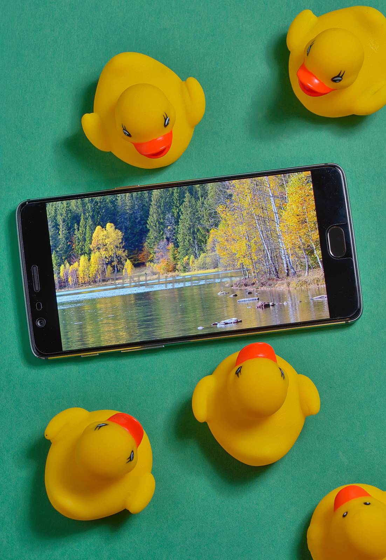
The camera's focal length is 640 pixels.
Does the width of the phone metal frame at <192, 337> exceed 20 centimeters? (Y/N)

N.

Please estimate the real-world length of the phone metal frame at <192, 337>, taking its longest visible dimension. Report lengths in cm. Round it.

15 centimeters.

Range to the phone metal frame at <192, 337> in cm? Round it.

29 centimeters.

